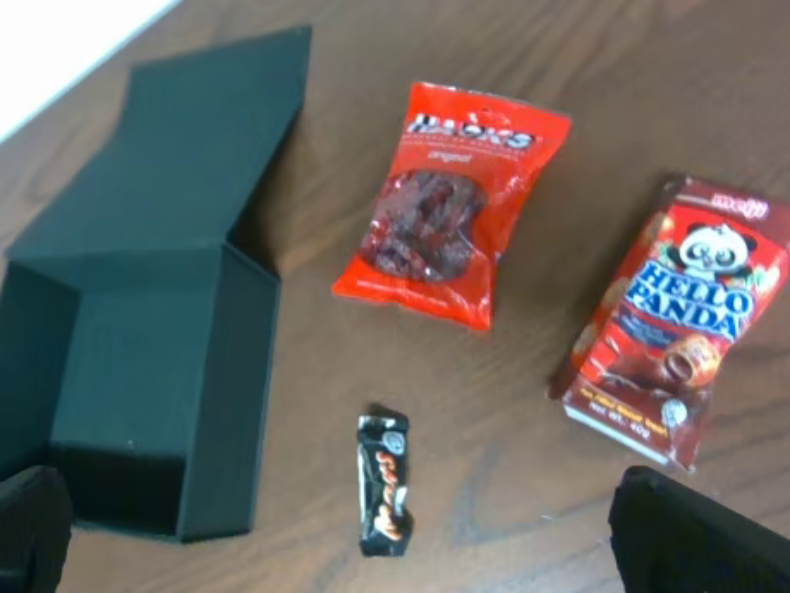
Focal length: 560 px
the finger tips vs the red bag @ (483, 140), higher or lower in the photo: Lower
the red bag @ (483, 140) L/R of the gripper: Right
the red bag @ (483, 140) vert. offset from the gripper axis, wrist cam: 0.019m up
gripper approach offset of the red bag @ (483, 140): 0.310m
